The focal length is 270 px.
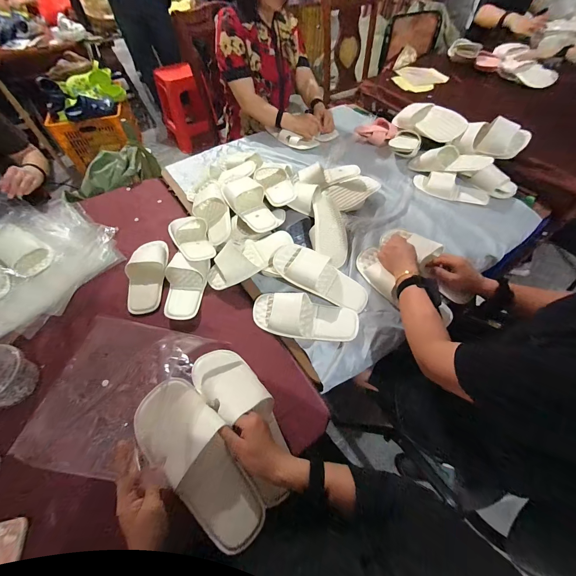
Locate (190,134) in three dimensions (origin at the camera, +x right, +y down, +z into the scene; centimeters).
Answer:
(-76.9, -120.7, 209.0)

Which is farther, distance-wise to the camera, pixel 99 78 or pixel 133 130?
pixel 133 130

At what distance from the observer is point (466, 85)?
45.35 inches

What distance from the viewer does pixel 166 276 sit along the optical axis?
68.3 centimetres

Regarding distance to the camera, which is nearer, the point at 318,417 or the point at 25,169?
the point at 318,417

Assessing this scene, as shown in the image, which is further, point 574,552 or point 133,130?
point 133,130

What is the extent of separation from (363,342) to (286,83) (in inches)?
42.76

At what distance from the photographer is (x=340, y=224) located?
2.380 feet

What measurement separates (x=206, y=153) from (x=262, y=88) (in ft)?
1.116

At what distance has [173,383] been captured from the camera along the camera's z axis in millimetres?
458

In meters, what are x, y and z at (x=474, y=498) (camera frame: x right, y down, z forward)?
(0.432, 0.487, 0.616)

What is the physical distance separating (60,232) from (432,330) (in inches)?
38.00

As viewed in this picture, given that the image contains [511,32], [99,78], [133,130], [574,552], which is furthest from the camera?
[133,130]

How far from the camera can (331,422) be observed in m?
1.091

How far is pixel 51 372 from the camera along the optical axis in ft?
1.830

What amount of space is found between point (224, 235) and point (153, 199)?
1.135 ft

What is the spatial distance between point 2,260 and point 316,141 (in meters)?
1.032

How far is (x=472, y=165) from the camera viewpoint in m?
0.806

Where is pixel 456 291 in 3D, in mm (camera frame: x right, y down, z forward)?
(406, 9, 639)

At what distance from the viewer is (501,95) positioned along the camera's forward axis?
1.087m

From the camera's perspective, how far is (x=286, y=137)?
101.4cm

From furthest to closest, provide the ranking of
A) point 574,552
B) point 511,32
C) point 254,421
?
point 511,32, point 574,552, point 254,421

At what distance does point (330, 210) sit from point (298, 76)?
2.446 feet
